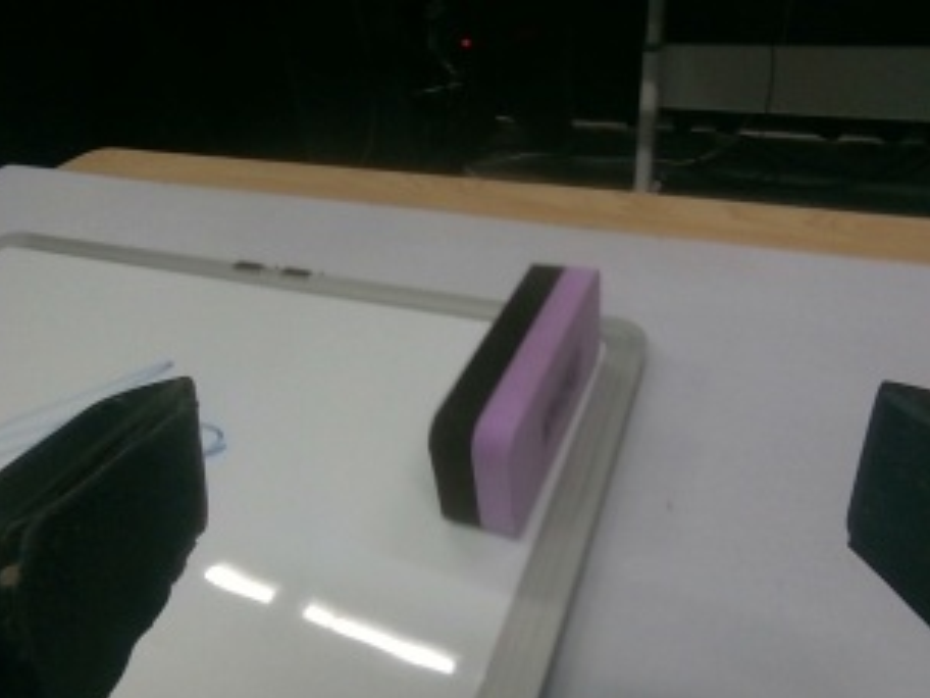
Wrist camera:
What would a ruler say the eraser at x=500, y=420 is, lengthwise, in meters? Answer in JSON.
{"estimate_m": 0.108}
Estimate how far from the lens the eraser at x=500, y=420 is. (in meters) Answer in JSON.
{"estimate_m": 0.209}
